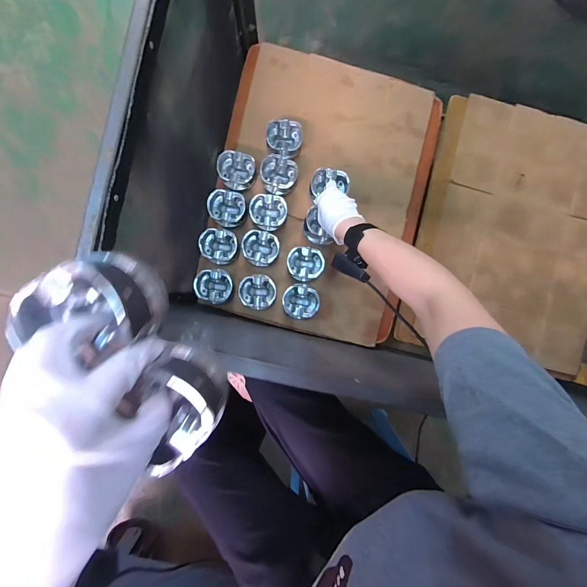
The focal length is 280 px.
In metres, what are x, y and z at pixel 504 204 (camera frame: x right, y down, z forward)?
(0.540, -0.228, 0.725)

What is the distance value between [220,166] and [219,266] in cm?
22.9

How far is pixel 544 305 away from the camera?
721 mm

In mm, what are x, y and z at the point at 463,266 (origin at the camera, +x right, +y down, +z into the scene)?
(428, -69, 713)

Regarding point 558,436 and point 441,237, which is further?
point 441,237

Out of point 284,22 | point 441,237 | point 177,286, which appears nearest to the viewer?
point 177,286

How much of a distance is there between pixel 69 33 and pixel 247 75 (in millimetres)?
814

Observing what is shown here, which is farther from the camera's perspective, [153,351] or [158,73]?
[158,73]

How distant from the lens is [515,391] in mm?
222

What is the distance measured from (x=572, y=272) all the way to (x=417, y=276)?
0.645 metres

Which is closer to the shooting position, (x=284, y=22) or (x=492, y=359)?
(x=492, y=359)

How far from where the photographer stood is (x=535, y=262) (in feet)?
2.405

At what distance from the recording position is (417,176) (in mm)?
717

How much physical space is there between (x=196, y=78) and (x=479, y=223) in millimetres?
711

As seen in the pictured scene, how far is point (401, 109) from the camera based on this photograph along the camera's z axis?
701mm

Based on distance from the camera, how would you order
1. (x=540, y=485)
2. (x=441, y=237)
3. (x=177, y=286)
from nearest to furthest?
(x=540, y=485)
(x=177, y=286)
(x=441, y=237)

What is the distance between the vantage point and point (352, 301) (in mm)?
712

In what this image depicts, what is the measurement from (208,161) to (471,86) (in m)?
0.927

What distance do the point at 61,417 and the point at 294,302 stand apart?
22.34 inches

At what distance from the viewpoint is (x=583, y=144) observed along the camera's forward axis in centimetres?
71.1

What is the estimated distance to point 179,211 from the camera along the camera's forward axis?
1.923 feet

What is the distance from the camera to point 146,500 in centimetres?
99.2

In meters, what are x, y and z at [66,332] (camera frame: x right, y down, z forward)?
(-0.137, 0.024, 0.170)
